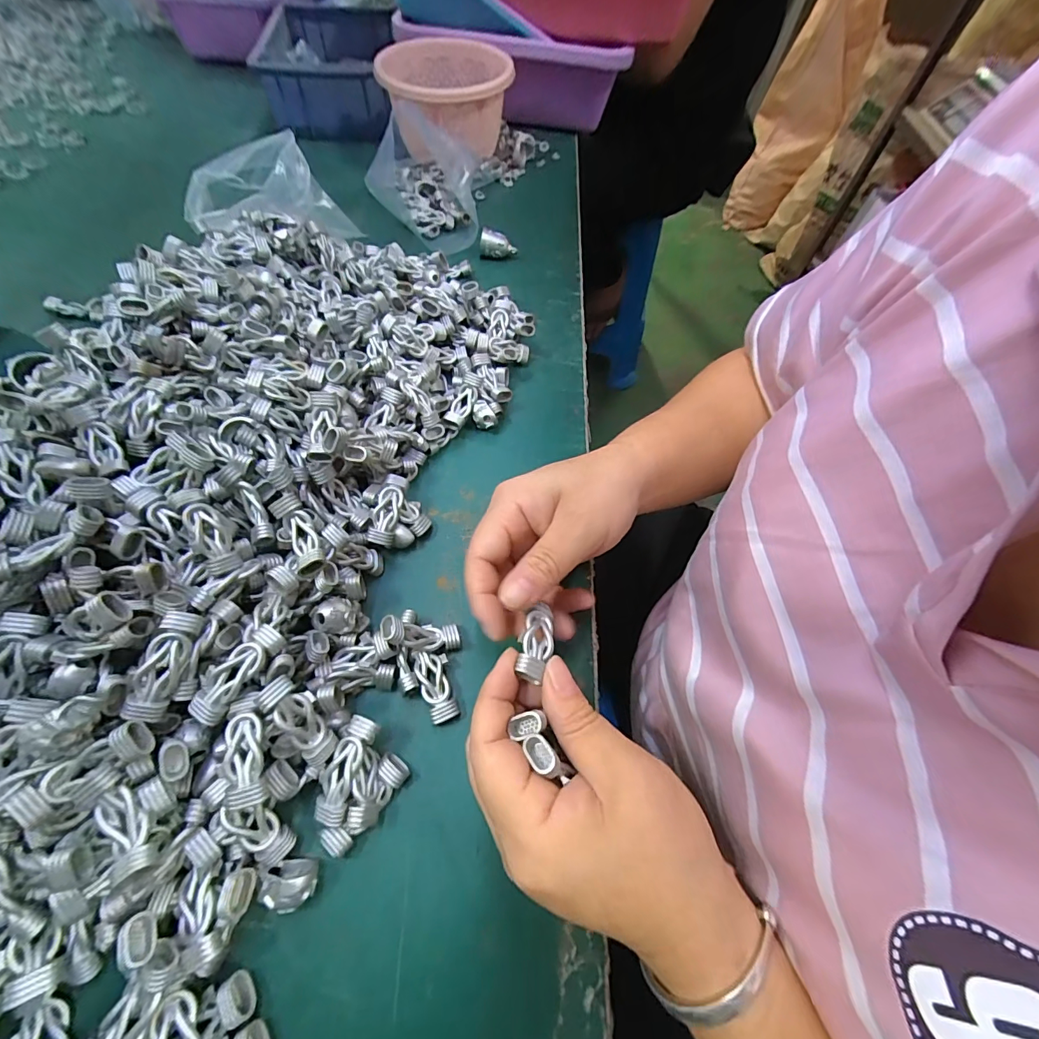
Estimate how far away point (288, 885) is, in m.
0.184
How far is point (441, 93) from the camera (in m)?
0.455
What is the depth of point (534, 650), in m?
0.200
